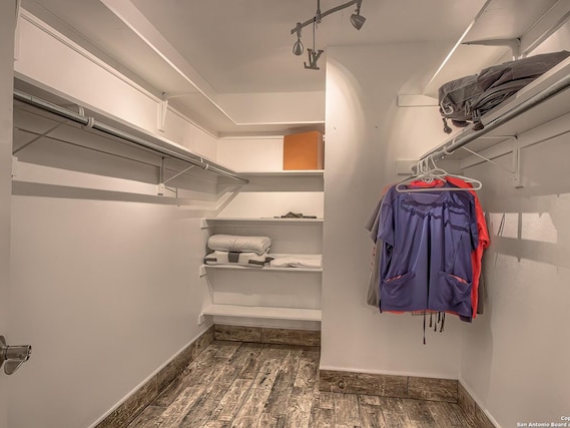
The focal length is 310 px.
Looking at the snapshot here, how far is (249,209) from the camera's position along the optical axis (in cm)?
324

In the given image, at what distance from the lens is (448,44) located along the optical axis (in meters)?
2.25

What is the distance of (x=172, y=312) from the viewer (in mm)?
2422

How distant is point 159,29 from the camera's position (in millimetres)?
2139

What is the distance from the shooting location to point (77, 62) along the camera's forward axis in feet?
4.93

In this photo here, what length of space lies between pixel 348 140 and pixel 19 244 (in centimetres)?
201

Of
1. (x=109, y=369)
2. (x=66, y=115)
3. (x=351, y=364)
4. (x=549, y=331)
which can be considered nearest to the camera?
(x=66, y=115)

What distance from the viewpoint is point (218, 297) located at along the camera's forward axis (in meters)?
3.28

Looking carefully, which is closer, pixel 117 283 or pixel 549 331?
pixel 549 331

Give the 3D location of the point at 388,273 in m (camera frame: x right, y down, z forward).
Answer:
(0.62, 0.36, 1.88)

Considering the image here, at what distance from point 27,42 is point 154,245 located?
1279 millimetres

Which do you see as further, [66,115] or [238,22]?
[238,22]

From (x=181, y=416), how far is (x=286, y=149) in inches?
88.4

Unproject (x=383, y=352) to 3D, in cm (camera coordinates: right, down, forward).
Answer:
(73, 103, 231)

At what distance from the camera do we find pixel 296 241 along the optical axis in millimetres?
3173

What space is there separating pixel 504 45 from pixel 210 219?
2.51 meters

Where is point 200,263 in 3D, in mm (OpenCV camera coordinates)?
(-807, 470, 2970)

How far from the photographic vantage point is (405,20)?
6.63ft

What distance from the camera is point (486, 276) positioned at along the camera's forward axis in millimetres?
1903

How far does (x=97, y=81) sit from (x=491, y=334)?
8.59 ft

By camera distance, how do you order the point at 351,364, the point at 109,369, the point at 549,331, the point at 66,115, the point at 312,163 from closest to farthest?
the point at 66,115 < the point at 549,331 < the point at 109,369 < the point at 351,364 < the point at 312,163

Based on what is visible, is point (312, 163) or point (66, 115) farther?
point (312, 163)

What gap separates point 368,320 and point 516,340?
0.94m
